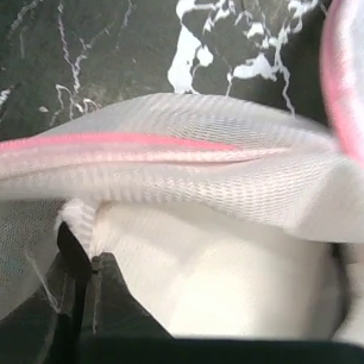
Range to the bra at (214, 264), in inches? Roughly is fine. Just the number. 8
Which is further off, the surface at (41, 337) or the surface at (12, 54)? surface at (12, 54)
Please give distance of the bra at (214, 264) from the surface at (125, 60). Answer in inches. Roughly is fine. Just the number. 4
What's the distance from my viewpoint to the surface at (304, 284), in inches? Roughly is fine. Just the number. 8
